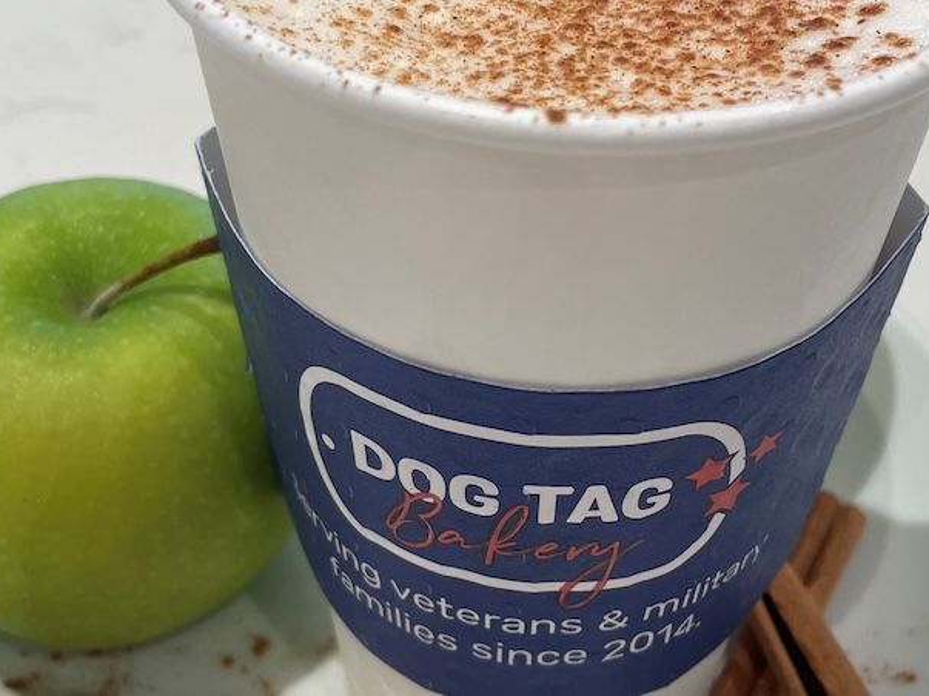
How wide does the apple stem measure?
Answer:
0.2 centimeters
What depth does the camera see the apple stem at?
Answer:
27.0 centimeters
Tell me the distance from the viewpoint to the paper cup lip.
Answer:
18.8 centimeters
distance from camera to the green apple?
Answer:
25.6 centimeters
